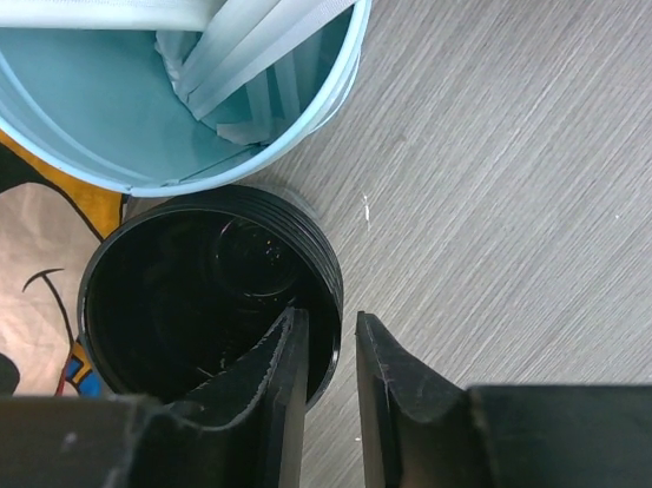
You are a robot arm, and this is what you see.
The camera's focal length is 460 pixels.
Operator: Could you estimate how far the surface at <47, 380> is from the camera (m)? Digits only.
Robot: 0.230
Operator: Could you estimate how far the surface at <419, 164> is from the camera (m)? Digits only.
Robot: 0.263
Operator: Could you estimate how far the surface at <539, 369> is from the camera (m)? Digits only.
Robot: 0.296
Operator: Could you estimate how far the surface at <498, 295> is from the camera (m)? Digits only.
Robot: 0.283
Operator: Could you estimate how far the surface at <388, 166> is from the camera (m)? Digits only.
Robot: 0.264
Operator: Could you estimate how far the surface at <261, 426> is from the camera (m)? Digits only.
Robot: 0.064
